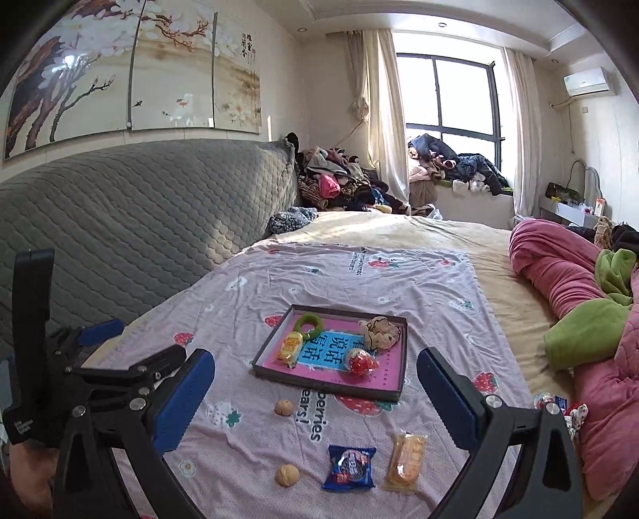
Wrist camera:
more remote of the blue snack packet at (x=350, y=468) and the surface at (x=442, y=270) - The surface at (x=442, y=270)
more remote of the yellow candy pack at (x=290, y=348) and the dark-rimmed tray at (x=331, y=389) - The yellow candy pack
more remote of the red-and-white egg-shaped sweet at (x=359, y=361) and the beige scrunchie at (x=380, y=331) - The beige scrunchie
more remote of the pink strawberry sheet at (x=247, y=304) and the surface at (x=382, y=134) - The surface at (x=382, y=134)
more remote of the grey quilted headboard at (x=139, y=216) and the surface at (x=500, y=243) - The surface at (x=500, y=243)
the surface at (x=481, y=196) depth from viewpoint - 90 in
